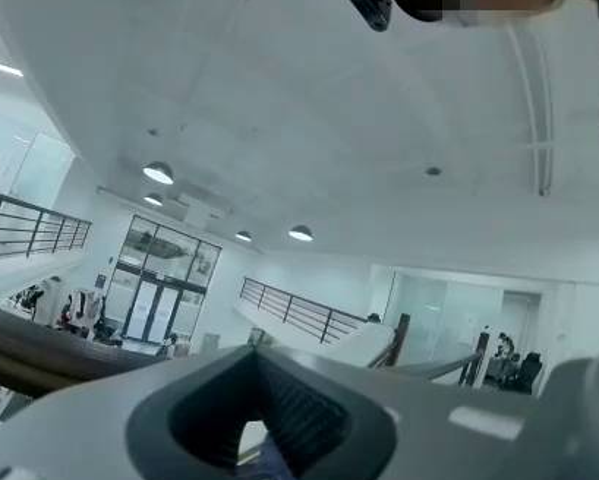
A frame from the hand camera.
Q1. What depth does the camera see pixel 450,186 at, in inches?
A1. 138.2 in or so.

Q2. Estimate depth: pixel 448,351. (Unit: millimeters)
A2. Roughly 4558 mm from the viewpoint.

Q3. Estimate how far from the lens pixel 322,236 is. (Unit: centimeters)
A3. Its depth is about 568.0 cm.

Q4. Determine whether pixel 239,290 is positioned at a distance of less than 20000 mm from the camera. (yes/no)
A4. yes

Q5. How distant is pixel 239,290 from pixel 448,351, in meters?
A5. Around 6.791 m, point to point.

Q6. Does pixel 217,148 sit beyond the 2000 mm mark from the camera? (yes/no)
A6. yes

